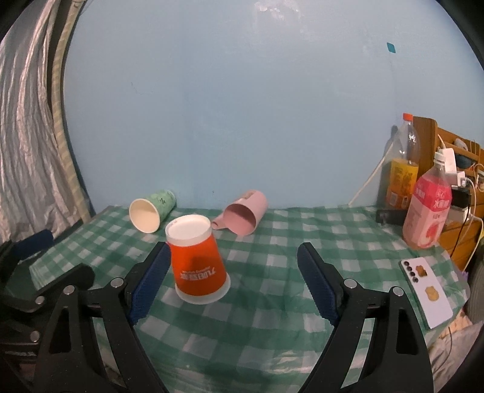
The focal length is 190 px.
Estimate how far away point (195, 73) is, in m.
0.381
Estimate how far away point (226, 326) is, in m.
0.197
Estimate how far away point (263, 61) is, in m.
0.349
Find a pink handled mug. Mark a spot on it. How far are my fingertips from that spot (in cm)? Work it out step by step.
Where the fingertips would meet: pixel (236, 248), depth ≈ 12.9 cm
Pink handled mug: pixel (245, 216), depth ≈ 42.4 cm
Ahead = object depth − fingertip depth = 42.4 − 12.9 = 29.5 cm
Right of the fingertips ≈ 2.3 cm
Down from the fingertips ≈ 0.8 cm
Distance = √(ahead² + right² + down²) = √(29.5² + 2.3² + 0.8²) = 29.6 cm
